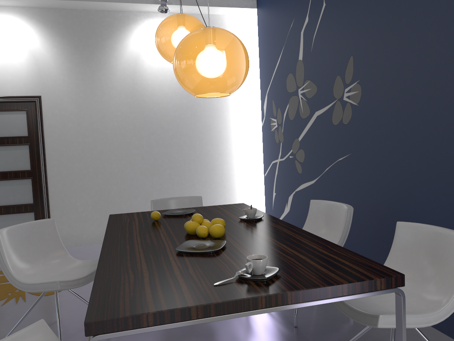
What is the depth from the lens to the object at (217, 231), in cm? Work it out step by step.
Edge pixels: (209, 231), (225, 231)
True size parallel to the image plane ≈ 8.8 cm
Size in the image = 225 - 209 = 16 px
Focal length ≈ 390 px
Distance = focal length × true size / size in the image = 390 × 8.8 / 16 = 214.5 cm
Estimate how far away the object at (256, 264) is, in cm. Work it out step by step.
Edge pixels: (245, 264), (267, 264)
True size parallel to the image plane ≈ 8.3 cm
Size in the image = 267 - 245 = 22 px
Distance = focal length × true size / size in the image = 390 × 8.3 / 22 = 147.1 cm
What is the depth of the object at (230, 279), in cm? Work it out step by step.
Edge pixels: (214, 286), (245, 269)
True size parallel to the image plane ≈ 13.2 cm
Size in the image = √((245 - 214)² + (286 - 269)²) = 35 px
Distance = focal length × true size / size in the image = 390 × 13.2 / 35 = 147.1 cm
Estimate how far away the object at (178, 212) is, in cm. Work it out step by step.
Edge pixels: (163, 212), (194, 211)
True size parallel to the image plane ≈ 23.9 cm
Size in the image = √((194 - 163)² + (212 - 211)²) = 31 px
Distance = focal length × true size / size in the image = 390 × 23.9 / 31 = 300.7 cm
